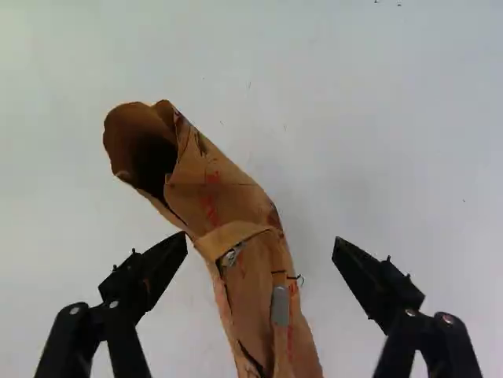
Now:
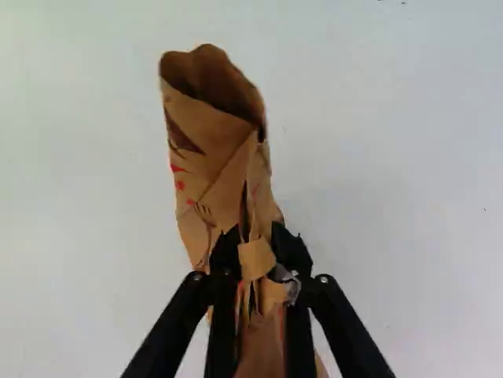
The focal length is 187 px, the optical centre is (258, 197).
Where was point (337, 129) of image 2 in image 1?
[334, 127]
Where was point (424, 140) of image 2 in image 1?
[413, 137]
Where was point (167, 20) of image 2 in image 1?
[176, 22]
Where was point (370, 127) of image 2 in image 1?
[364, 125]
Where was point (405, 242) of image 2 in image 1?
[392, 229]
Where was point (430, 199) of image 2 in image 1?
[416, 191]
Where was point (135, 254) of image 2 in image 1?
[154, 238]
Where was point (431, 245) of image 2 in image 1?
[415, 232]
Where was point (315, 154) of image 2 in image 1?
[313, 150]
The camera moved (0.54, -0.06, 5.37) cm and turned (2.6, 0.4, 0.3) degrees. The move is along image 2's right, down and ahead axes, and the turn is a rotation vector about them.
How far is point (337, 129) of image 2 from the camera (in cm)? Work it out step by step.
Same point in image 1: (334, 127)
Lens distortion: small
Corrected for the turn = (334, 127) rotated by (-2.6, -0.4, -0.3) degrees = (331, 136)
Parallax in y = 136 − 129 = 7 px, too small to triangulate
Depth by eye ≈ 45.0 cm
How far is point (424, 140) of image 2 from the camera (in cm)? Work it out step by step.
Same point in image 1: (413, 137)
Lens distortion: small
Corrected for the turn = (413, 137) rotated by (-2.6, -0.4, -0.3) degrees = (408, 146)
Parallax in x = 408 − 424 = -16 px
Pixels from centre = 408 − 258 = 150 px
Depth = (focal length × move right − pixels from centre × move ahead) / parallax = (187 × 0.54 − 150 × 5.37) / (-16) = (100.98 − 805.5) / (-16) = -704.52 / (-16) = 44.0 cm
